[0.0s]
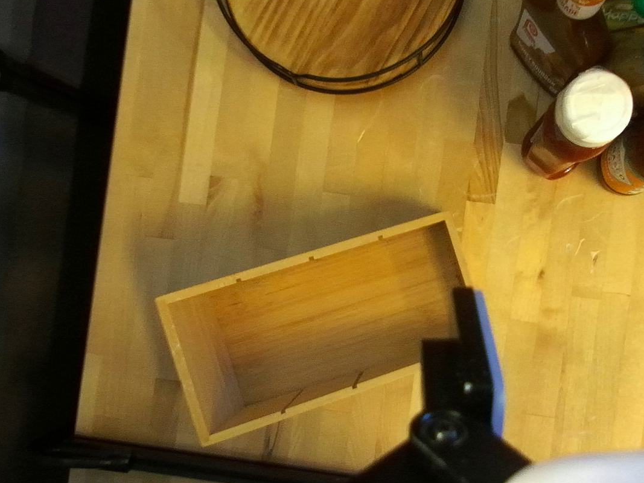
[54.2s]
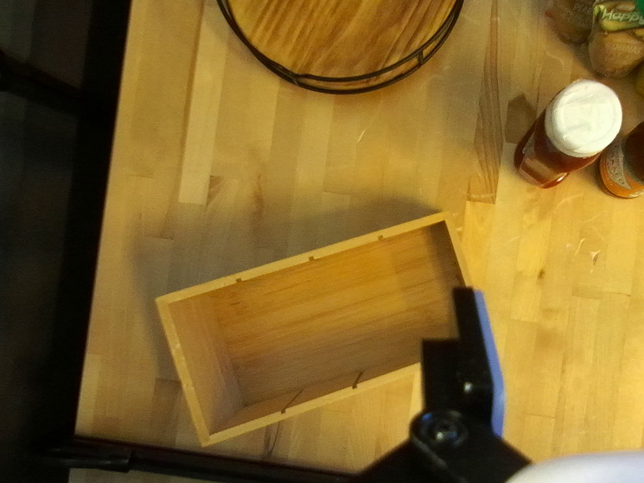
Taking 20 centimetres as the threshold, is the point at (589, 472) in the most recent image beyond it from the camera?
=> no
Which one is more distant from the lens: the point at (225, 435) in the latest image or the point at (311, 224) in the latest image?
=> point at (311, 224) in the latest image
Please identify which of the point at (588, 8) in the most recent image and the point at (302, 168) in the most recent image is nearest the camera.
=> point at (588, 8) in the most recent image
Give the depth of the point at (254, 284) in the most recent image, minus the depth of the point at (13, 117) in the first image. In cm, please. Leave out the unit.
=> -13.3
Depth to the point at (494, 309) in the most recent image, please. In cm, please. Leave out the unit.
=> 59.7
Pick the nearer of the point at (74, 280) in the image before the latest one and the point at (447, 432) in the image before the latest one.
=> point at (447, 432) in the image before the latest one
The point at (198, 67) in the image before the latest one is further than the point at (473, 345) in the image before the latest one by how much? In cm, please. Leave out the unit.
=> 53.4
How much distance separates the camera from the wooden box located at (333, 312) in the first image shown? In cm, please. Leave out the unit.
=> 61.4
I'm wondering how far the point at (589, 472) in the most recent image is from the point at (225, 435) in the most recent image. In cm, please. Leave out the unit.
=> 47.7
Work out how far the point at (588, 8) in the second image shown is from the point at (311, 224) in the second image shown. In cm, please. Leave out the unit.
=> 31.5
